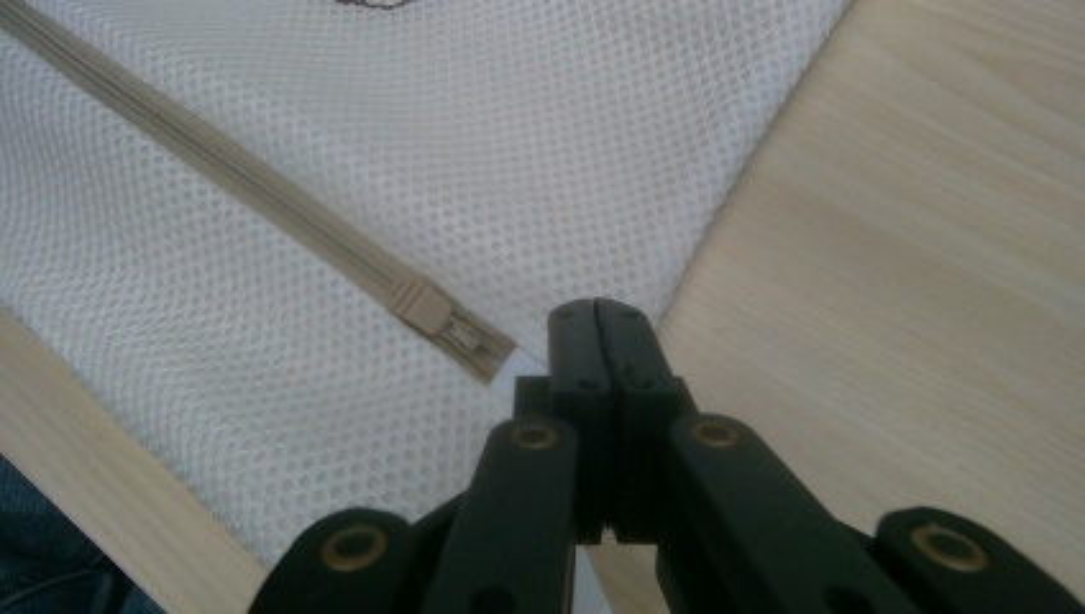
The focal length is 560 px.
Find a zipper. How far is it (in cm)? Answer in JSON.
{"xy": [472, 341], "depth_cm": 15.4}
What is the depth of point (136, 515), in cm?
15.7
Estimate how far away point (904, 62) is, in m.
0.163
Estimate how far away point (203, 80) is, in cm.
17.7
